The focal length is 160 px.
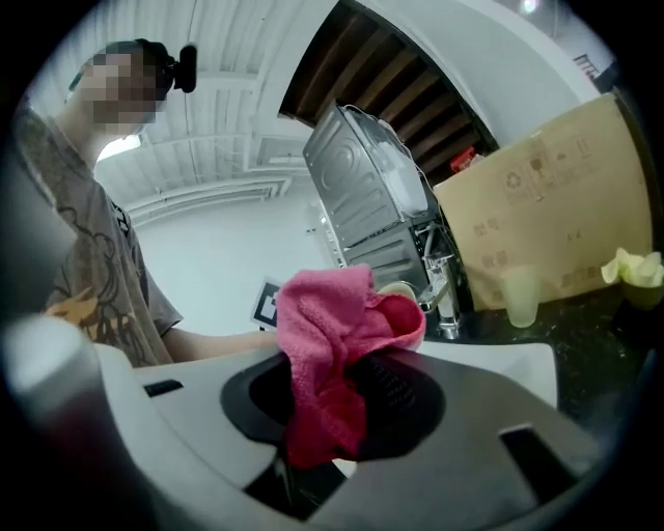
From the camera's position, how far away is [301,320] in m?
0.09

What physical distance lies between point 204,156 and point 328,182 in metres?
1.68

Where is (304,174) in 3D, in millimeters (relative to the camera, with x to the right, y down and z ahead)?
(-438, -1353, 2220)

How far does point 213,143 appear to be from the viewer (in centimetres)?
121.6

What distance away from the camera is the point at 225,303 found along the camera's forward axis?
174.4 centimetres

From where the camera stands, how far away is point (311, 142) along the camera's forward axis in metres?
0.92

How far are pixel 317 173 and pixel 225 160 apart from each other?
152.9cm

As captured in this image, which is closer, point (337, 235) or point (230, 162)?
point (337, 235)

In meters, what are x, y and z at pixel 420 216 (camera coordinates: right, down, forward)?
(0.435, -0.228, 0.702)

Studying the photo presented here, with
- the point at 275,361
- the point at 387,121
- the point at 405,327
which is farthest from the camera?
the point at 387,121

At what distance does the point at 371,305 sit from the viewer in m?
0.10

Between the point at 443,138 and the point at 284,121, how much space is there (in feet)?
5.39

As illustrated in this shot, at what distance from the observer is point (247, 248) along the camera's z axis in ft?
6.68

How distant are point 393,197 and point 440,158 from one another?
5.011ft

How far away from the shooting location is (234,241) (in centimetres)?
196.7

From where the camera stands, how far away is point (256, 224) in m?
2.17

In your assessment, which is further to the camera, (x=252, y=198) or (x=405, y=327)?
(x=252, y=198)
